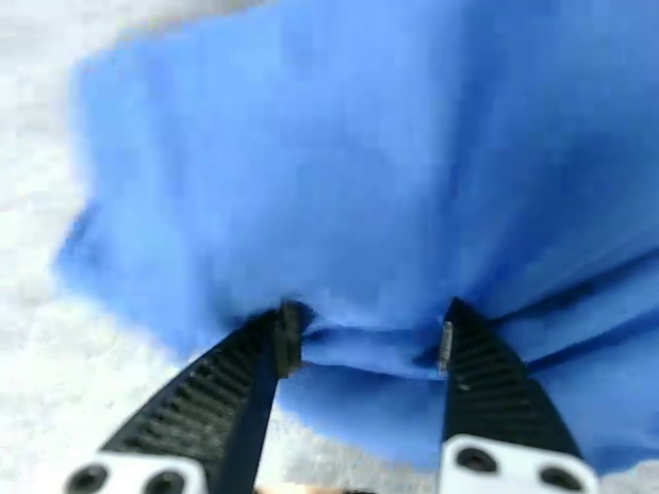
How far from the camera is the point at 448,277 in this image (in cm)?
11.7

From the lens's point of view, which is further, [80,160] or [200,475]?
[80,160]

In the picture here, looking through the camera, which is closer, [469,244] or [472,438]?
[472,438]

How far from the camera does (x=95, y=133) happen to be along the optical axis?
0.365ft

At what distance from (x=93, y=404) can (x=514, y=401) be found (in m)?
0.136

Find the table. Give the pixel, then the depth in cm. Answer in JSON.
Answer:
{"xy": [42, 341], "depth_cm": 14.5}

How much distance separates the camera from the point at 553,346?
122 millimetres

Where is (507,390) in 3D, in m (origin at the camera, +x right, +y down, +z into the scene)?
(0.037, 0.029, 0.091)

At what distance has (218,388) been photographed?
94 millimetres

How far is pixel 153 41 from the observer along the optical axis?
3.97 inches

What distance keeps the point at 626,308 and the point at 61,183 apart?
0.143m

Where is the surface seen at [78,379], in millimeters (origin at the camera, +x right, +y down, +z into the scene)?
(-78, 45, 154)

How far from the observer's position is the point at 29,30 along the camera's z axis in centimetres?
9.9

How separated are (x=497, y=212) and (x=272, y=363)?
65 millimetres

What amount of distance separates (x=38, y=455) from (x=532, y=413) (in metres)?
0.175

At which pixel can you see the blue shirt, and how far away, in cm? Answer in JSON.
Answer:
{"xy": [392, 155], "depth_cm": 10.3}

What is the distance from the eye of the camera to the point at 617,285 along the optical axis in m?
0.115

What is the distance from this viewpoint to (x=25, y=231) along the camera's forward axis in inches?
4.94

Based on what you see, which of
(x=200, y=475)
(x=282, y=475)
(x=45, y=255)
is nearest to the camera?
(x=200, y=475)
